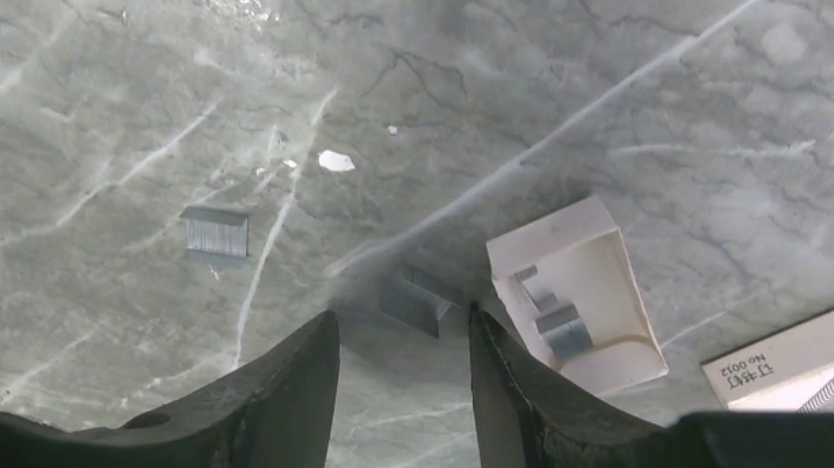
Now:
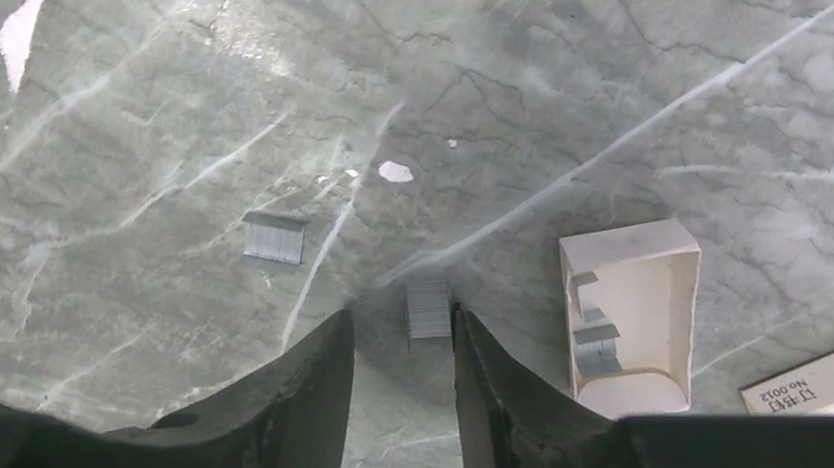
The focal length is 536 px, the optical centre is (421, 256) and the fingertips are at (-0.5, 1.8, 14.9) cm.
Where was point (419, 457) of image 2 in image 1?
[385, 436]
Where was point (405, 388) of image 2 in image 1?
[364, 371]
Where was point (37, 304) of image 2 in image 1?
out of view
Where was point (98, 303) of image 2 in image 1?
[46, 301]
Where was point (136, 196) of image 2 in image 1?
[69, 193]
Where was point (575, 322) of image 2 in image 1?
[528, 312]
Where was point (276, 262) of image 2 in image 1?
[222, 255]
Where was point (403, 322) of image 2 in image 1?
[360, 310]
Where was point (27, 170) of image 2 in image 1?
out of view
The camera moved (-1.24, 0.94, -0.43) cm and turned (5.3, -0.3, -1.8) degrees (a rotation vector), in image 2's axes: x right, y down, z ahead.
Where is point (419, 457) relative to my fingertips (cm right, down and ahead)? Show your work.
Match in image 1: (385, 436)
Lens distortion: small
Corrected for the turn = (385, 436) rotated by (-5.3, 0.3, 1.8) degrees = (380, 492)
Parallax in x = 380 - 419 = -39 px
Pixels from centre = 380 - 421 = -41 px
Depth = (focal length * move right - pixels from centre * move ahead) / parallax = (536 * (-1.24) - (-41) * (-0.43)) / (-39) = (-664.64 - 17.63) / (-39) = -682.27 / (-39) = 17.5 cm
Right of the camera = (x - centre x) * depth / focal length = (419 - 421) * 17.5 / 536 = -0.1 cm
Down from the camera = (y - centre y) * depth / focal length = (457 - 256) * 17.5 / 536 = 6.6 cm
Offset = (right, down, depth) - fingertips = (-0.1, 6.6, 17.5) - (-0.5, 1.8, 14.9) = (0.4, 4.8, 2.6) cm
Between the fingers? no
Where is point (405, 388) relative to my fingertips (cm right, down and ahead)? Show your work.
Match in image 1: (364, 371)
Lens distortion: small
Corrected for the turn = (364, 371) rotated by (-5.3, 0.3, 1.8) degrees = (361, 422)
Parallax in x = 361 - 405 = -44 px
Pixels from centre = 361 - 421 = -60 px
Depth = (focal length * move right - pixels from centre * move ahead) / parallax = (536 * (-1.24) - (-60) * (-0.43)) / (-44) = (-664.64 - 25.8) / (-44) = -690.44 / (-44) = 15.7 cm
Right of the camera = (x - centre x) * depth / focal length = (405 - 421) * 15.7 / 536 = -0.5 cm
Down from the camera = (y - centre y) * depth / focal length = (388 - 256) * 15.7 / 536 = 3.9 cm
Offset = (right, down, depth) - fingertips = (-0.5, 3.9, 15.7) - (-0.5, 1.8, 14.9) = (0.0, 2.1, 0.8) cm
Between the fingers? no
